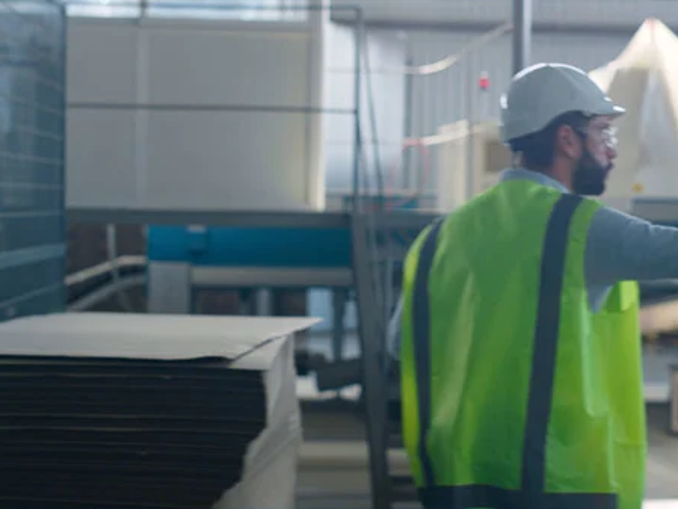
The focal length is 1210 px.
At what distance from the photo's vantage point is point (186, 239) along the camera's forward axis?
1027 cm

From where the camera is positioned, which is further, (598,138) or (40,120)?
(40,120)

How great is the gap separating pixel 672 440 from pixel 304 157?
399cm

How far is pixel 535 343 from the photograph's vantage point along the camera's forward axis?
2.37 meters

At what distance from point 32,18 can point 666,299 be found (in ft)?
28.3

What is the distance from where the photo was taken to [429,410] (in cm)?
256

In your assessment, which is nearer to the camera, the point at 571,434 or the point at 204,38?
the point at 571,434

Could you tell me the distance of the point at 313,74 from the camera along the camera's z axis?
339 inches

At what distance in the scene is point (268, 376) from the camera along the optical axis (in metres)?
2.12

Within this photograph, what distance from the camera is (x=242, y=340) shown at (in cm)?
232

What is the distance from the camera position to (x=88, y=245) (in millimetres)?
17913

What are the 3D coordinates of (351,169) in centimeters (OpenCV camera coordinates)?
(11, -77, 1105)

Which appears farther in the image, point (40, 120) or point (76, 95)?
point (76, 95)

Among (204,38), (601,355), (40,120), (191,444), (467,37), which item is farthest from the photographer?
(467,37)

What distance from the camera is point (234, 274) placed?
33.0 ft

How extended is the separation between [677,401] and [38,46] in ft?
25.0

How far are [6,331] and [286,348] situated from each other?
582mm

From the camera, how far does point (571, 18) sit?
62.6ft

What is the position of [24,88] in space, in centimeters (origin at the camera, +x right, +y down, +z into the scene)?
(-93, -49, 358)

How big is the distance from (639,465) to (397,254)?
5657 millimetres

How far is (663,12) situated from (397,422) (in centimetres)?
1489

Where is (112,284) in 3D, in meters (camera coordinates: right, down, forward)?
(-2.31, 0.31, 12.36)

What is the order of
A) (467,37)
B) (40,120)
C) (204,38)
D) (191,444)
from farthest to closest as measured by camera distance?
1. (467,37)
2. (204,38)
3. (40,120)
4. (191,444)
